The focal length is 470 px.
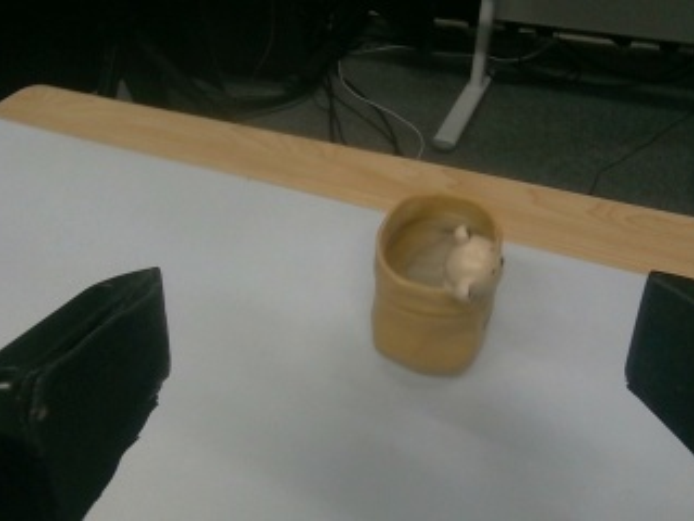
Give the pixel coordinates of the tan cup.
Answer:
(434,285)

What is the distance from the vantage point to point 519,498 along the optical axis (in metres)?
0.243

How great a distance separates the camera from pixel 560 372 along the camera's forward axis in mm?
288

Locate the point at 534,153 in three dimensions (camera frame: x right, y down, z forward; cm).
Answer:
(60.7, -34.8, 152.1)

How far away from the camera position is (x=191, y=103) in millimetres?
1647

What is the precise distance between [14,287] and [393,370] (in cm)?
29.3

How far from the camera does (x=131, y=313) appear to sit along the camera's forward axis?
73 millimetres

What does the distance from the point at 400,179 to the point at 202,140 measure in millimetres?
221

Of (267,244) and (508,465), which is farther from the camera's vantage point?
(267,244)

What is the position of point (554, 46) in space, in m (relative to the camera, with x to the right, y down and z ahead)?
(0.880, -0.909, 1.990)

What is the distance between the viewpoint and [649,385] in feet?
0.280

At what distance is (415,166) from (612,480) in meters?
0.307

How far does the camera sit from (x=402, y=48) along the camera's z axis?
6.656ft

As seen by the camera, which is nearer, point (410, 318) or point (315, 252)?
point (410, 318)

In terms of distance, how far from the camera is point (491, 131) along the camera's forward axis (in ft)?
5.300

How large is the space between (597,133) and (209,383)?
1666 mm

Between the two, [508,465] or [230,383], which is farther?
[230,383]

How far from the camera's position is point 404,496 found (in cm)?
24.6
